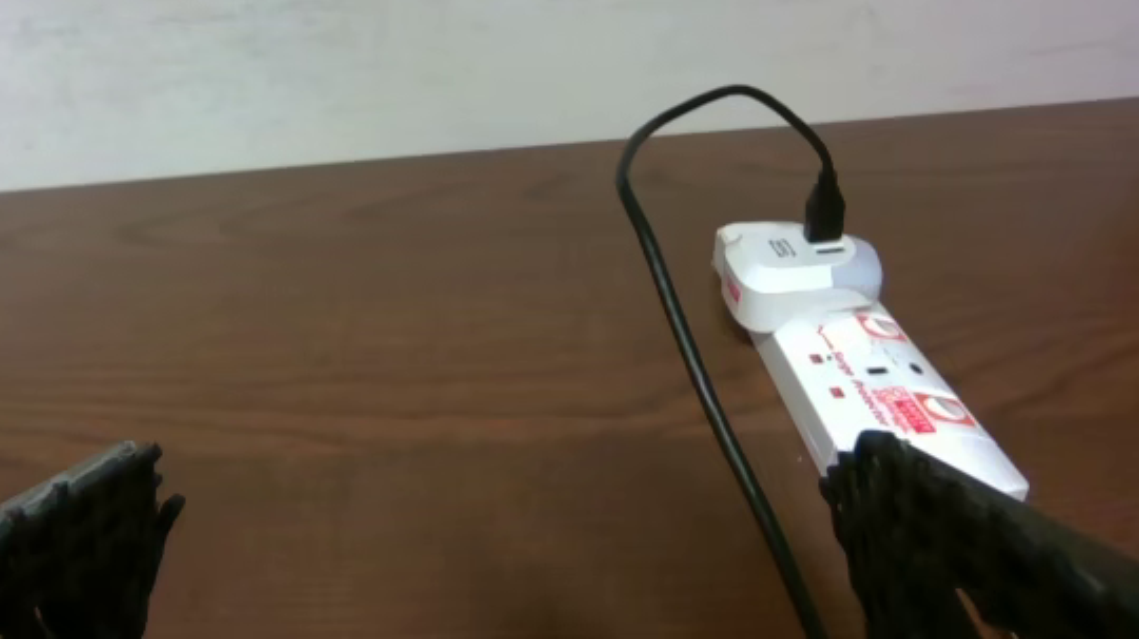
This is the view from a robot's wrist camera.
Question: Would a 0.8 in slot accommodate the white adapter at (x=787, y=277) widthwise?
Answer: No

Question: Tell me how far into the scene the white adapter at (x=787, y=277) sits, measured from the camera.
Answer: 326 mm

